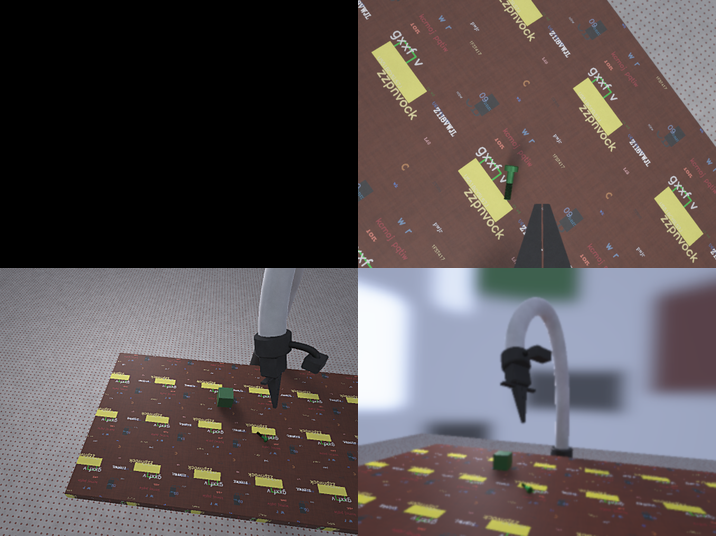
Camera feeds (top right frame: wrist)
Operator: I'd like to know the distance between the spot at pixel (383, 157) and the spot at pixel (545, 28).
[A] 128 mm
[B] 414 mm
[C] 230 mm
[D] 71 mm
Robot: C
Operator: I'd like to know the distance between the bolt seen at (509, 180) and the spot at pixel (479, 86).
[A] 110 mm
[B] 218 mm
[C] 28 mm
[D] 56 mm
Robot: A
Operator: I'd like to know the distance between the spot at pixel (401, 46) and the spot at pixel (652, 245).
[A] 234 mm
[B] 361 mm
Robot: B
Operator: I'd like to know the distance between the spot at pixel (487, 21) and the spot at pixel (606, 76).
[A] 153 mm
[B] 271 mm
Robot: A
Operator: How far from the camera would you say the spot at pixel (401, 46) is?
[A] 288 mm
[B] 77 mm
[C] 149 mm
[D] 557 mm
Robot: A
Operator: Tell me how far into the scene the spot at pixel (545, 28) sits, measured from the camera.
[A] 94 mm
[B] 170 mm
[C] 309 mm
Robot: C
